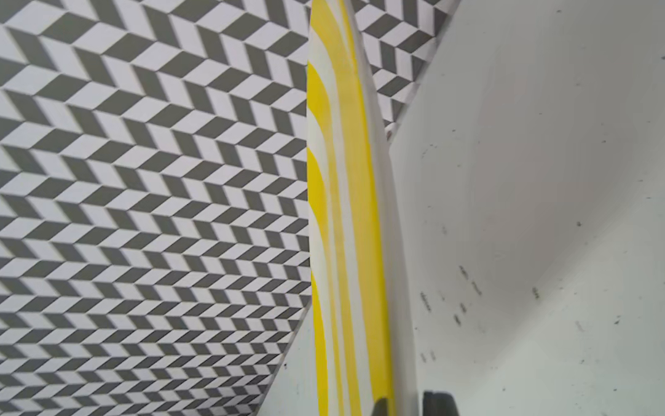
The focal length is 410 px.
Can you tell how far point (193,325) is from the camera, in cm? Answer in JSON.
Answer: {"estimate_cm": 58.6}
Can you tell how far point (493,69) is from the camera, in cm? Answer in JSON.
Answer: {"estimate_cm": 30.2}
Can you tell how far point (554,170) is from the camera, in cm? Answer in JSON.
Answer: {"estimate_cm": 24.8}
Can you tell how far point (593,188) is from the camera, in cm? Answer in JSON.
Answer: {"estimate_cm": 22.6}
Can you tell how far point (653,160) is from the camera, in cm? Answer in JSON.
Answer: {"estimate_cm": 19.9}
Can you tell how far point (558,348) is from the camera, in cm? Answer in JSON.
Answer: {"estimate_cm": 23.7}
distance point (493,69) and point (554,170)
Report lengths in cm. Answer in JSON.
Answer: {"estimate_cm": 9.7}
